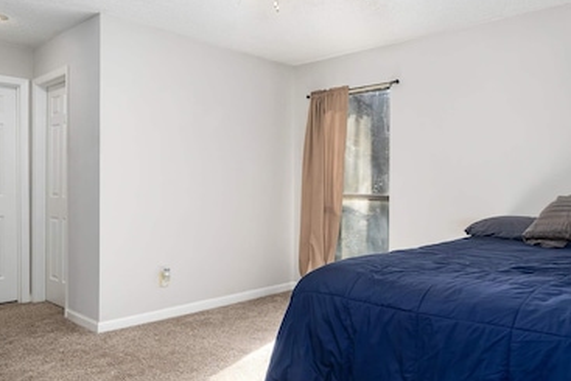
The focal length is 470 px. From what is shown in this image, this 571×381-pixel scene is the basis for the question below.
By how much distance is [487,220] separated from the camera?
10.0ft

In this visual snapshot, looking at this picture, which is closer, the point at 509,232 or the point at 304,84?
the point at 509,232

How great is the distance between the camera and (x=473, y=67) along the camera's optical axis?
3471mm

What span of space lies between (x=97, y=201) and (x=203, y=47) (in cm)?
159

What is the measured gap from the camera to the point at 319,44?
4.15 meters

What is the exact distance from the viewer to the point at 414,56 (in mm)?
3872

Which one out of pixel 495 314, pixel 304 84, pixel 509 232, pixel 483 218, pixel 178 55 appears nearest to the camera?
pixel 495 314

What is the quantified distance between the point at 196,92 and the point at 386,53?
5.57ft

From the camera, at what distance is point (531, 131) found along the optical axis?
3.13 metres

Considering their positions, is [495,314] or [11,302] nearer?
[495,314]

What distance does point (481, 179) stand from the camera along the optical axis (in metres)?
3.41

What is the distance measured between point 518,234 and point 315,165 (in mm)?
2245

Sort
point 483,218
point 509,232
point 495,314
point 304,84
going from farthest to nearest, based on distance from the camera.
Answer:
point 304,84, point 483,218, point 509,232, point 495,314

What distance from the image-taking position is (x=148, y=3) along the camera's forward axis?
3.42 metres

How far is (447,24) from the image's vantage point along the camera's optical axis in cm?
347

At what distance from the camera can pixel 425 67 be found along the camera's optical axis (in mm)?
3789

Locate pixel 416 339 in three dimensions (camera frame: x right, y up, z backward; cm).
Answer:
(45, -51, -154)

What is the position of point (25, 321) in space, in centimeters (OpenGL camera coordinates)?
(-201, -103, -402)

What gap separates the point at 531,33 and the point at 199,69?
2705 millimetres

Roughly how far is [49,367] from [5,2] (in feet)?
8.05

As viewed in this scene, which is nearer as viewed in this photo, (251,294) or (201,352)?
(201,352)

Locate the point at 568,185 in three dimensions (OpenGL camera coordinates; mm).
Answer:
(1933, 33, -2930)

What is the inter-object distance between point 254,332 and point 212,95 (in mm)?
2085
